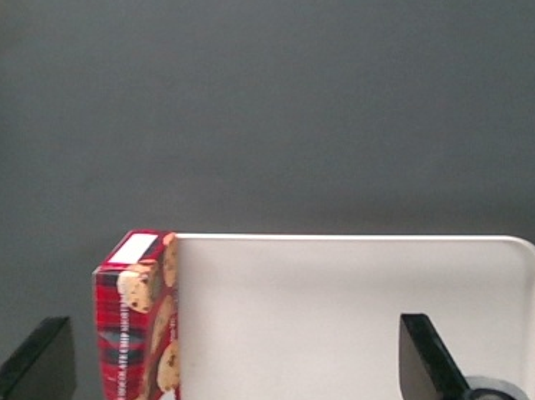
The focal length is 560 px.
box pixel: (139, 354)
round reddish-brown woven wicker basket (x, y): Not in frame
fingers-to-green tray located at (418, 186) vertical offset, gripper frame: No green tray in this image
